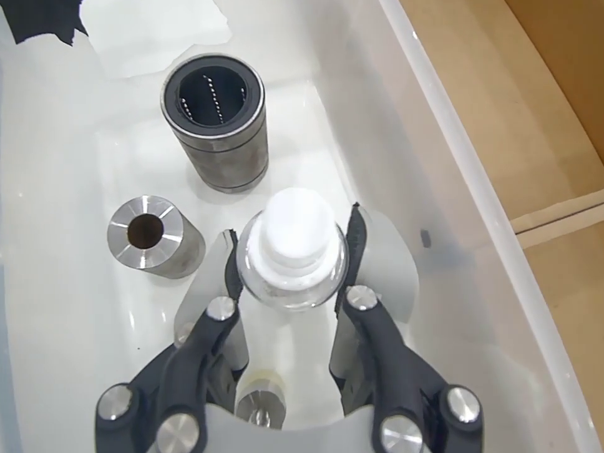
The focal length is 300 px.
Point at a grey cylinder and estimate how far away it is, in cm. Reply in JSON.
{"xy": [151, 236], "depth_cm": 15.7}
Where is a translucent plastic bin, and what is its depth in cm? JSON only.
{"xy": [53, 141], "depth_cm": 18.9}
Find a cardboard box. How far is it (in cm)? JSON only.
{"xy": [580, 100], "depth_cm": 23.1}
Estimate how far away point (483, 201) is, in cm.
11.2
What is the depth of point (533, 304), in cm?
10.3
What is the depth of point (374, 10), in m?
0.139
